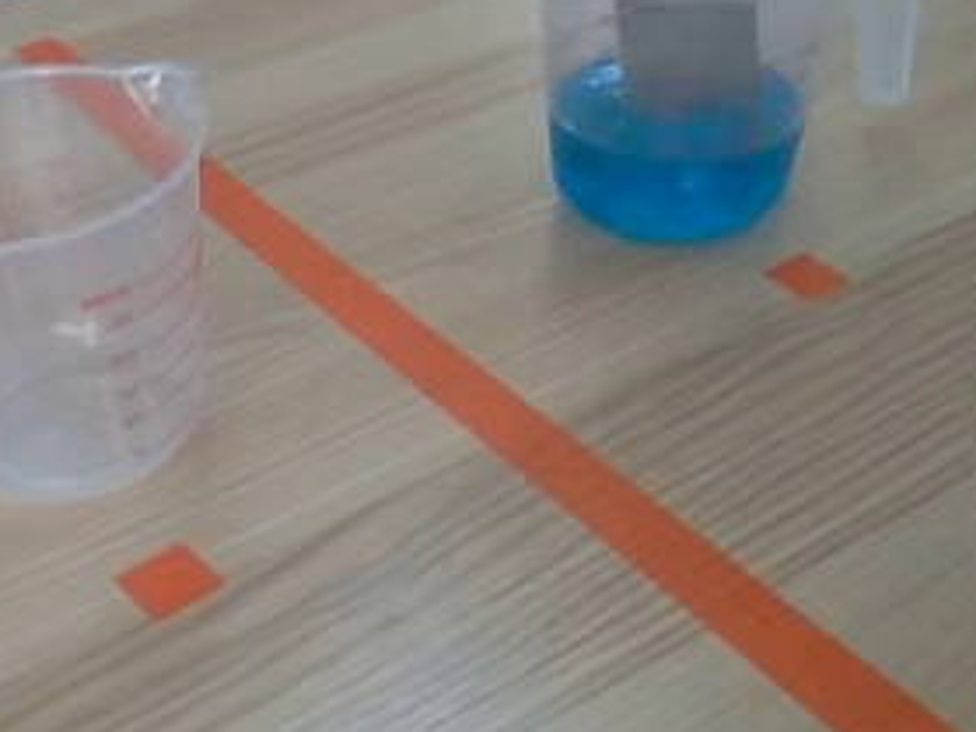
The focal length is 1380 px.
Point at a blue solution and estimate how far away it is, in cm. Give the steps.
Position in the image: (687, 176)
Edges: (551, 145), (792, 161)
Span in pixels = sqrt((792 - 551)**2 + (161 - 145)**2) = 242 px
Actual span ~ 7.3 cm
Distance = focal length * actual span / span in pixels = 1380 * 7.3 / 242 = 41.6 cm
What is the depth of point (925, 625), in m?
0.30
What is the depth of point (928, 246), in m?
0.42
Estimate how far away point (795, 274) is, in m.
0.42
